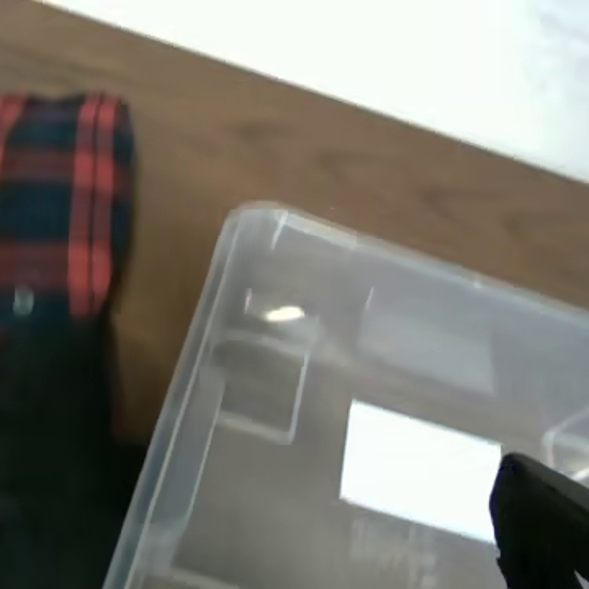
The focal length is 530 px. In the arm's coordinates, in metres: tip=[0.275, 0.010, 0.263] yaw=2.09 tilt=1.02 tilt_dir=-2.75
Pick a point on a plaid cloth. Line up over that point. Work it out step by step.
Plaid cloth: pixel (2, 231)
Where the gripper would land: (129, 577)
Gap right in the picture ≈ -0.105 m
Gap up in the picture ≈ 0.189 m
Picture right, in the arm's axes = (cos(yaw), sin(yaw)) = (cos(2.09), sin(2.09)) = (-0.496, 0.868)
Picture up, in the arm's axes = (-sin(yaw), cos(yaw)) = (-0.868, -0.496)
Move = gap right · picture right + gap up · picture up = -0.105 · (-0.496, 0.868) + 0.189 · (-0.868, -0.496) = (-0.112, -0.185) m
Goal = tip + move = (0.275, 0.010) + (-0.112, -0.185) = (0.163, -0.175) m
Length of the move = √((-0.112)² + (-0.185)²) = 0.216 m
Lined up to begin with (within 0.02 m)? 0.216 ≥ 0.02, so no
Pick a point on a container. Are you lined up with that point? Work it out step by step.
Container: pixel (380, 368)
Where the gripper would land: (129, 577)
Gap right in the picture ≈ 0.171 m
Gap up in the picture ≈ 0.143 m
Picture right, in the arm's axes = (cos(yaw), sin(yaw)) = (cos(2.09), sin(2.09)) = (-0.496, 0.868)
Picture up, in the arm's axes = (-sin(yaw), cos(yaw)) = (-0.868, -0.496)
Move = gap right · picture right + gap up · picture up = 0.171 · (-0.496, 0.868) + 0.143 · (-0.868, -0.496) = (-0.209, 0.078) m
Goal = tip + move = (0.275, 0.010) + (-0.209, 0.078) = (0.066, 0.088) m
Length of the move = √((-0.209)² + 0.078²) = 0.223 m
Lined up (within 0.02 m)? 0.223 ≥ 0.02, so no
